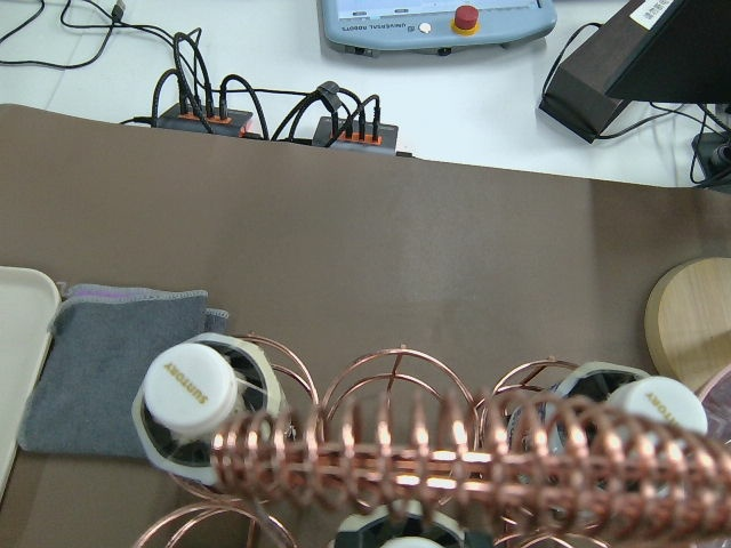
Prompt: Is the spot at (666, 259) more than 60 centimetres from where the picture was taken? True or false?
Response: false

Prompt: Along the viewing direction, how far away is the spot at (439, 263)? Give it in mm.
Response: 448 millimetres

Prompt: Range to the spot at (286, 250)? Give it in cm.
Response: 44.6 centimetres

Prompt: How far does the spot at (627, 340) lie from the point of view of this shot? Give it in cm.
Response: 42.7 centimetres

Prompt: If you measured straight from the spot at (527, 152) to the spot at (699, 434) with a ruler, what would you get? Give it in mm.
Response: 485 millimetres

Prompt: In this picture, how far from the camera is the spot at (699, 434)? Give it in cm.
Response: 19.0 centimetres

